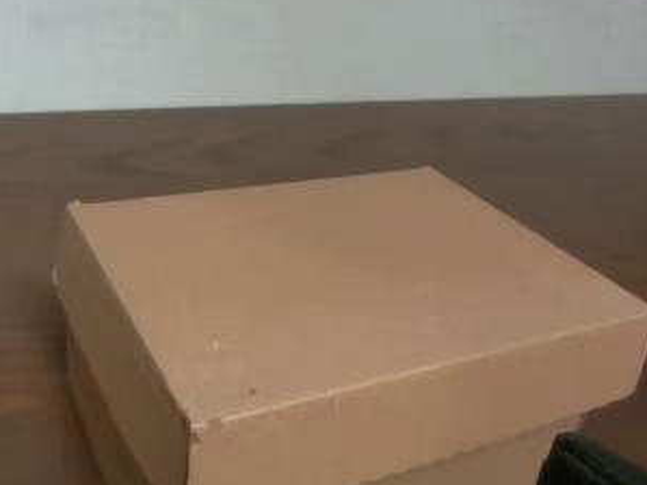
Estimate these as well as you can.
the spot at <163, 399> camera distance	20.6 centimetres.
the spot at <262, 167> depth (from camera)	57.7 centimetres.
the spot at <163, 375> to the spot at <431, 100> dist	64.7 centimetres.
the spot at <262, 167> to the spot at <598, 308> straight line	33.9 centimetres.
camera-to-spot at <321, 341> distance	23.6 centimetres.
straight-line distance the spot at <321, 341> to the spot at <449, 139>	50.7 centimetres.
